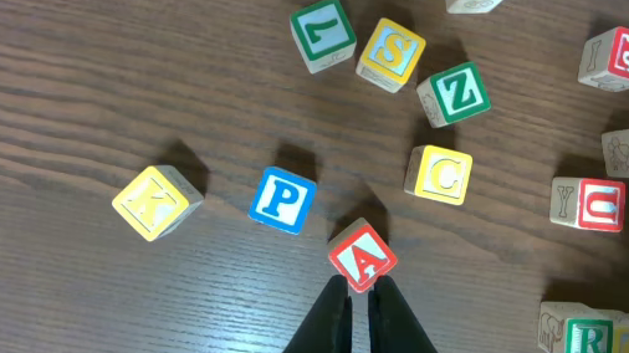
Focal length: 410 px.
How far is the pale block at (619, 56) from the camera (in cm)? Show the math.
Physical size ≈ 4.0 cm
Opposite edges: (612, 90), (625, 29)
Size in pixels = √((625 − 612)² + (90 − 29)²) = 62 px
Distance from the camera = focal length × physical size / size in pixels = 410 × 4.0 / 62 = 26.5 cm
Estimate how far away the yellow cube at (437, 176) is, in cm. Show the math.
Physical size ≈ 2.9 cm
Opposite edges: (432, 200), (443, 150)
Size in pixels = √((443 − 432)² + (200 − 150)²) = 51 px
Distance from the camera = focal length × physical size / size in pixels = 410 × 2.9 / 51 = 23.3 cm
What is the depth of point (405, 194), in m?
0.261
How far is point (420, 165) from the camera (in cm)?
23.2
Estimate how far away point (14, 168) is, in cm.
23.8
